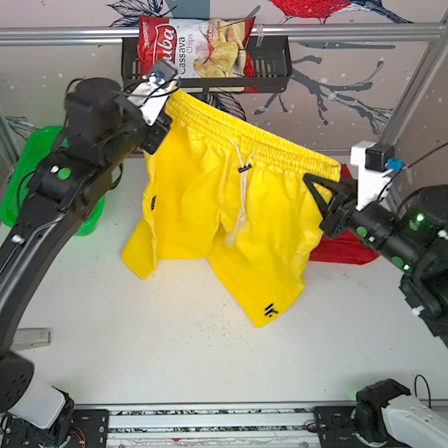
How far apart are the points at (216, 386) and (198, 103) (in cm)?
58.7
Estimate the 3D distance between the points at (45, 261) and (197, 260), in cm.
58.9
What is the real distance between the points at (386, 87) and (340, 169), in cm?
67.3
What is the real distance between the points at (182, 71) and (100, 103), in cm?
47.6
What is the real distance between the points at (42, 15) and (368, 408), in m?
1.06
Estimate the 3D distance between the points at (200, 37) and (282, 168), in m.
0.40
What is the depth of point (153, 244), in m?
0.88
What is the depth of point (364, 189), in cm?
53.2
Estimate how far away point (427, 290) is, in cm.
47.1
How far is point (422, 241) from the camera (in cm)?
46.5
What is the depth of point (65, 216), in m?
0.45
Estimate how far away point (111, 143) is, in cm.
49.9
